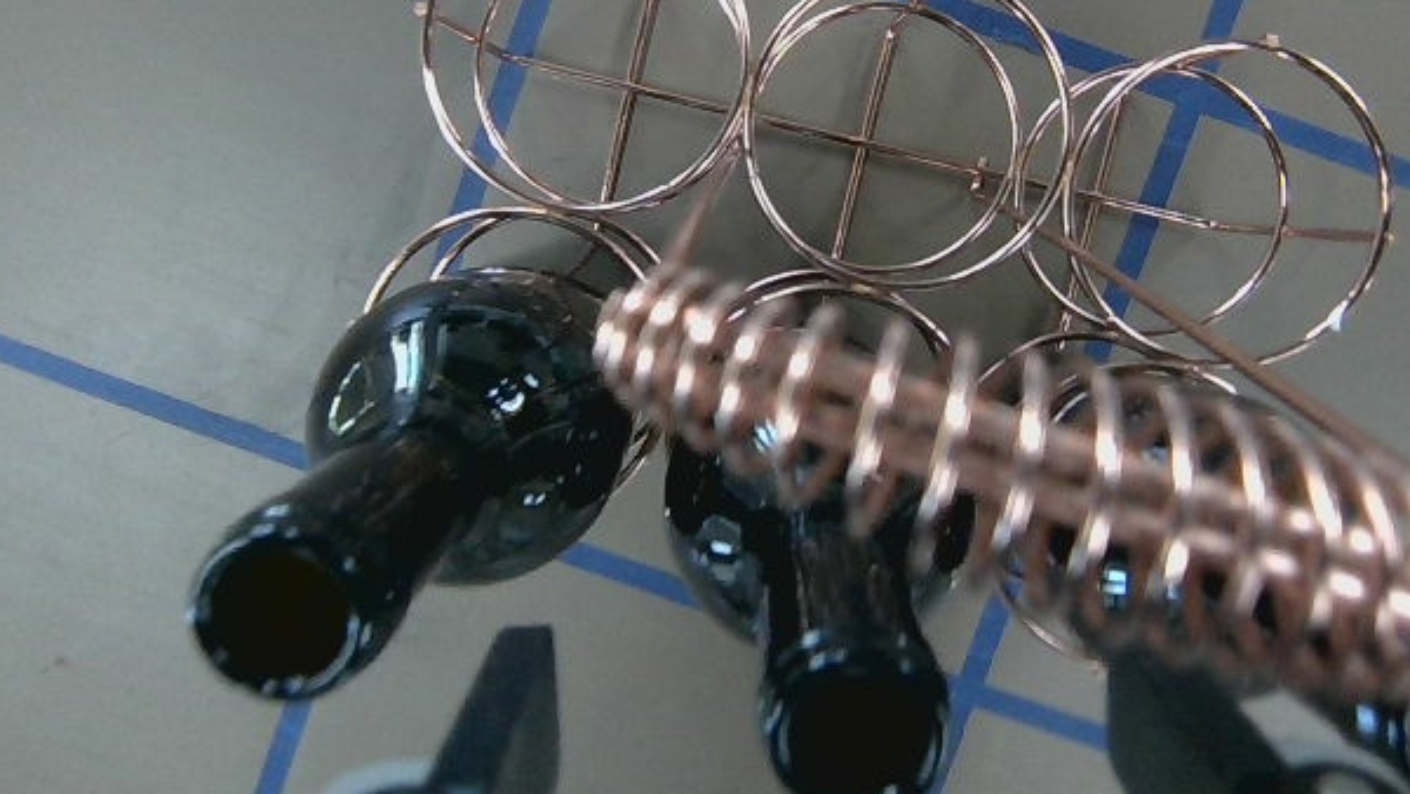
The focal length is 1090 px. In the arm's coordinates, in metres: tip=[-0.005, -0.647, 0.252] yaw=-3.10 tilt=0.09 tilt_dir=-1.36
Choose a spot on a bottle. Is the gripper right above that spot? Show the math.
Bottle: at (466, 426)
Spot straight below the gripper: (828, 662)
Offset right in the picture ≈ -0.067 m
Offset up in the picture ≈ 0.028 m
Picture right, in the arm's axes = (cos(yaw), sin(yaw)) = (cos(-3.10), sin(-3.10)) = (-0.999, -0.042)
Picture up, in the arm's axes = (-sin(yaw), cos(yaw)) = (0.042, -0.999)
Move = offset right × picture right + offset up × picture up = -0.067 × (-0.999, -0.042) + 0.028 × (0.042, -0.999) = (0.068, -0.025) m
Target = tip + move = (-0.005, -0.647) + (0.068, -0.025) = (0.063, -0.672) m
Length of the move = √(0.068² + (-0.025)²) = 0.072 m
Lined up (within 0.02 m)? 0.072 ≥ 0.02, so no
